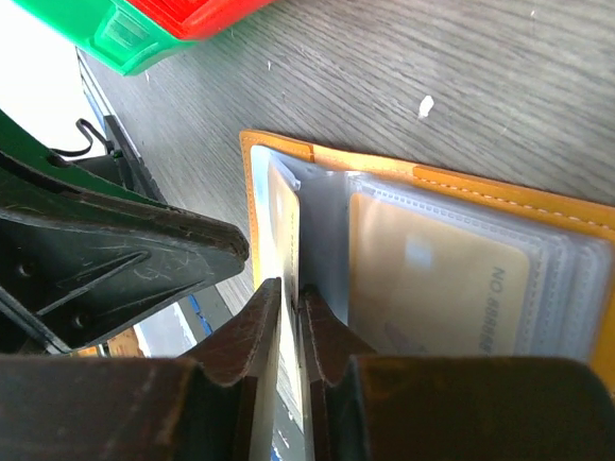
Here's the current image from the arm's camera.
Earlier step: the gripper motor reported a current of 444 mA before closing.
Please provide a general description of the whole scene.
A dark gripper reaches toward an orange-edged holder with clear plastic pockets, which rests on a grey wood-grain surface. Another black and dark green tool extends in from the left, and a red and green object is partly visible at the top.
The upright cream card located at column 283, row 214 is how far from the camera? (Unit: millimetres)
150 mm
If you stretched a string from point column 600, row 214 straight to the upright cream card located at column 283, row 214, how long would it be? (Unit: millimetres)
96 mm
Is point column 177, row 113 nearer the camera than point column 348, row 218, or is it the reverse?
Point column 348, row 218
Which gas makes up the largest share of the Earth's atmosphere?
Nitrogen makes up the largest share of the Earth's atmosphere.
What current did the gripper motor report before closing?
It reported 444 mA.
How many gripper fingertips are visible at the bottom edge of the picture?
Two gripper fingertips are visible at the bottom edge.
Which one's further back, point column 77, row 223 or point column 309, row 316?
Point column 77, row 223
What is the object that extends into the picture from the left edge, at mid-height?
It is a black and dark green tool with a tapered, rounded tip, which resembles a gripper jaw.
